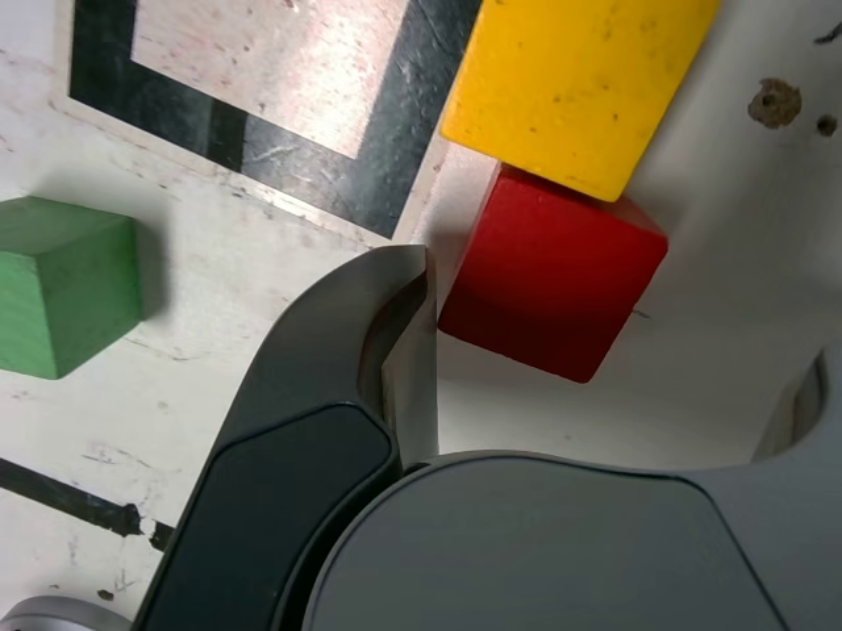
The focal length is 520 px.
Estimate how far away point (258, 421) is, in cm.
7.4
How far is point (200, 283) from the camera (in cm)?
17.5
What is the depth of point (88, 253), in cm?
15.4
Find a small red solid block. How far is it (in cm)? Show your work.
Pixel: (553, 281)
Opposite edges: (516, 359), (588, 199)
Span in the image = sqrt((588 - 516)^2 + (359 - 199)^2) = 175 px
Actual span ≈ 3.8 cm
Depth = focal length * actual span / span in the image = 520 * 3.8 / 175 = 11.3 cm
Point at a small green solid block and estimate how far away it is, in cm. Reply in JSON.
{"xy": [59, 281], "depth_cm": 14.5}
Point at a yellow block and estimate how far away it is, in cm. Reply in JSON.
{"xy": [579, 79], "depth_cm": 9.7}
